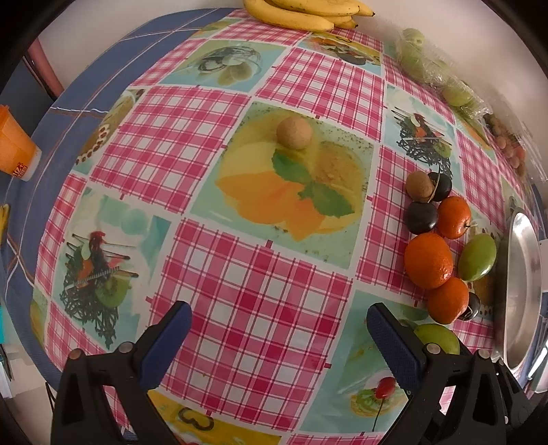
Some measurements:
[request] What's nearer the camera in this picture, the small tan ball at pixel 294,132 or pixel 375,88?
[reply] The small tan ball at pixel 294,132 is nearer the lens.
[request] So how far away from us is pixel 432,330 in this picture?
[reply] The camera is 0.107 m from pixel 432,330.
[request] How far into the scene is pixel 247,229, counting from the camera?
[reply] The camera is 0.136 m from pixel 247,229.
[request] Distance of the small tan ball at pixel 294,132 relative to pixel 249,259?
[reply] About 0.092 m, straight-line.
